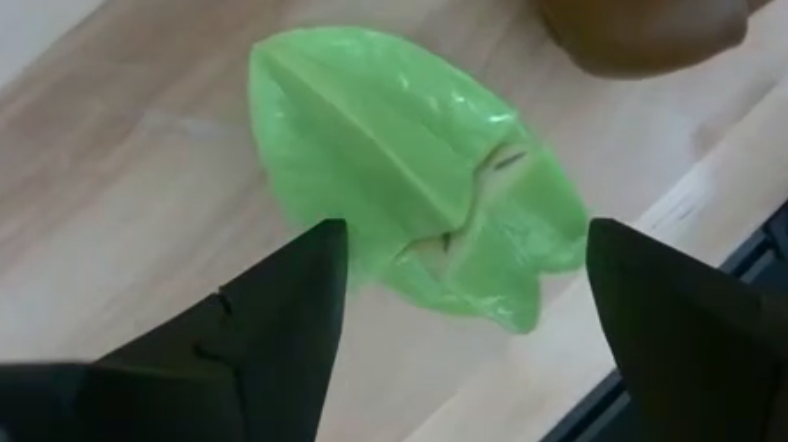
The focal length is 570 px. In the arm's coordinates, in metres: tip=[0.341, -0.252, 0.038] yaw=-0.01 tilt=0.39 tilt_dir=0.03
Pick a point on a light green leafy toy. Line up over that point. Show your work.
Light green leafy toy: pixel (415, 173)
Where the gripper would land: (462, 238)
Offset right in the image ≈ -0.008 m
Offset up in the image ≈ 0.014 m
Image right, in the arm's axes = (cos(yaw), sin(yaw)) = (cos(-0.01), sin(-0.01)) = (1.000, -0.010)
Image up, in the arm's axes = (-sin(yaw), cos(yaw)) = (0.010, 1.000)
Move = offset right × image right + offset up × image up = -0.008 × (1.000, -0.010) + 0.014 × (0.010, 1.000) = (-0.008, 0.014) m
Goal = tip + move = (0.341, -0.252) + (-0.008, 0.014) = (0.333, -0.238) m
Distance to move = √((-0.008)² + 0.014²) = 0.016 m
Lined up before the move (within 0.02 m)? 0.016 < 0.02, so yes
